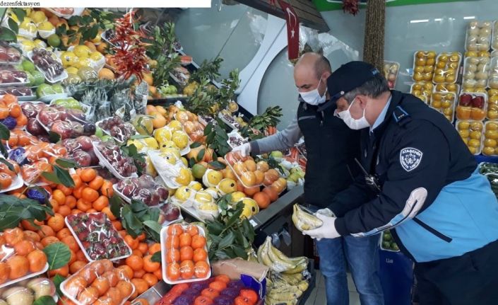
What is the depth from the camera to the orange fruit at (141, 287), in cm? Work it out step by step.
Opposite edges: (135, 278), (140, 294)
Physical size across the line of sight ≈ 8.4 cm
Size in pixels = √((140 − 135)² + (294 − 278)²) = 17 px
Focal length ≈ 380 px
Depth = focal length × physical size / size in pixels = 380 × 8.4 / 17 = 187.8 cm
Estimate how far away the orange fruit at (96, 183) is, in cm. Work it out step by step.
Opposite edges: (100, 176), (93, 188)
Physical size across the line of sight ≈ 8.3 cm
Size in pixels = √((100 − 93)² + (188 − 176)²) = 14 px
Depth = focal length × physical size / size in pixels = 380 × 8.3 / 14 = 225.3 cm
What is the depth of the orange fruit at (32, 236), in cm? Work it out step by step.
Opposite edges: (23, 231), (40, 239)
Physical size across the line of sight ≈ 8.3 cm
Size in pixels = √((40 − 23)² + (239 − 231)²) = 19 px
Depth = focal length × physical size / size in pixels = 380 × 8.3 / 19 = 166.0 cm
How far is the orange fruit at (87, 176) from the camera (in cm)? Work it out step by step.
Opposite edges: (79, 175), (96, 175)
Physical size across the line of sight ≈ 9.8 cm
Size in pixels = 96 − 79 = 17 px
Depth = focal length × physical size / size in pixels = 380 × 9.8 / 17 = 219.1 cm
